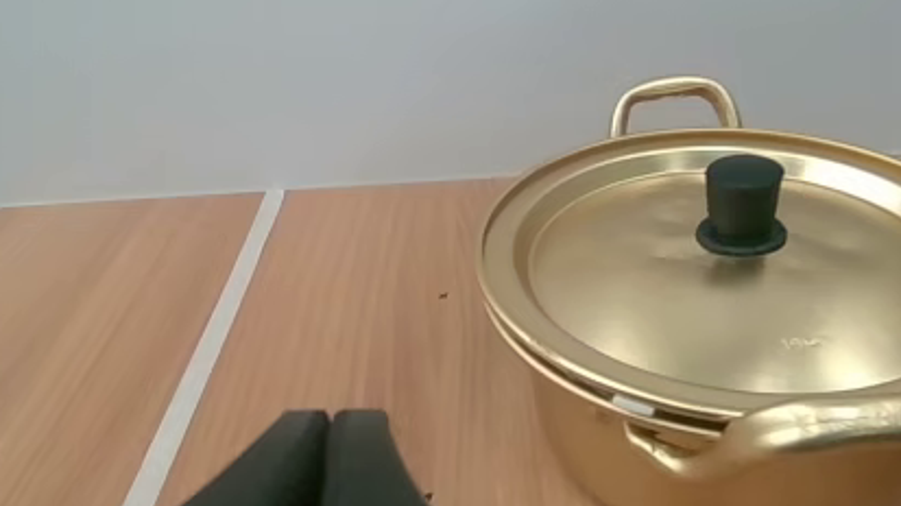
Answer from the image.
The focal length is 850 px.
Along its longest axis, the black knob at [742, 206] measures 3.3 cm.
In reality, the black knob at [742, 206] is 2.1 cm wide.
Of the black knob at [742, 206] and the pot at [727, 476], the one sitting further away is the black knob.
